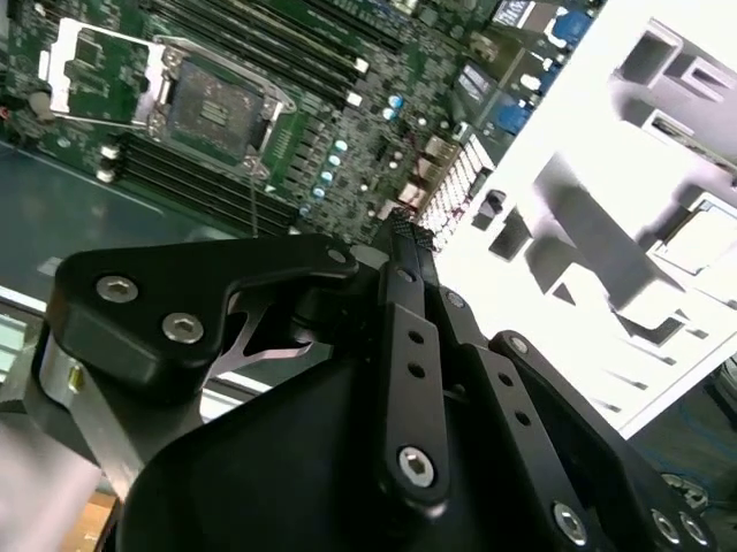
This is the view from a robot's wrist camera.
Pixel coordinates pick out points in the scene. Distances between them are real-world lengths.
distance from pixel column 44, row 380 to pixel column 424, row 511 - 6.6 centimetres
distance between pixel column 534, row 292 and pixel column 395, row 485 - 39.7 centimetres
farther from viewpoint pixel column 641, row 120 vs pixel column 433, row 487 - Pixel column 641, row 120
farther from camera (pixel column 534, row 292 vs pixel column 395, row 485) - Pixel column 534, row 292
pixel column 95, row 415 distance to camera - 7.0 centimetres
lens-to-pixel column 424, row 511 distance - 5.8 centimetres
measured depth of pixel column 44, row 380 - 7.6 centimetres
